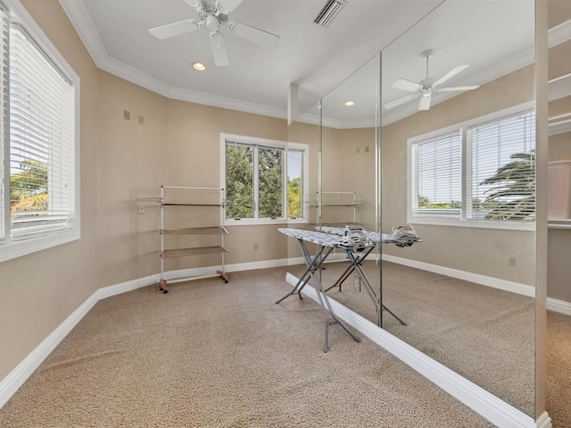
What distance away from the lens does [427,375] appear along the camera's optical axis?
1.53 m

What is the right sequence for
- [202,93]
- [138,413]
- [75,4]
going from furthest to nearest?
[202,93] > [75,4] > [138,413]

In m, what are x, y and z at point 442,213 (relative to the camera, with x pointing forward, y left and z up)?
(1.96, -1.29, 0.00)

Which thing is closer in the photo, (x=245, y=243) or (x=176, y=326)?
(x=176, y=326)

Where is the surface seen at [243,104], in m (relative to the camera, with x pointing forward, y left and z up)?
(4.12, 0.71, 1.86)

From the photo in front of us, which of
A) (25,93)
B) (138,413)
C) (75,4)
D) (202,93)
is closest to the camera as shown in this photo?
(138,413)

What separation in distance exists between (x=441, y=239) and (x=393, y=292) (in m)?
0.63

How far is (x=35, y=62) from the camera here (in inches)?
71.4

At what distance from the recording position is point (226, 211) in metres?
4.11

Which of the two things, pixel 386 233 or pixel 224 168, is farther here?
pixel 224 168

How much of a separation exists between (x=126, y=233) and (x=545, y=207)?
394cm

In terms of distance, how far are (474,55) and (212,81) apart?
305 cm

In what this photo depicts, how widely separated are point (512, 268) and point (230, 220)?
11.6ft

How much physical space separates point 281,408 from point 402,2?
10.2 ft

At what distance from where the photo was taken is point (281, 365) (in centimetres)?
169

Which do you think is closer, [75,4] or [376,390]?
[376,390]

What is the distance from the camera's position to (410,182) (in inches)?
86.5

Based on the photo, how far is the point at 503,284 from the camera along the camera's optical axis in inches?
63.6

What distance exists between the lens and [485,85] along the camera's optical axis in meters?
1.68

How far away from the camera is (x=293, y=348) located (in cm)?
189

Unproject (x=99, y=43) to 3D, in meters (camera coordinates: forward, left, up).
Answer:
(2.62, 2.01, 1.84)

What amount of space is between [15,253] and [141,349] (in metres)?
1.05

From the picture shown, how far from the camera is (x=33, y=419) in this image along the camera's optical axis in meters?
1.27
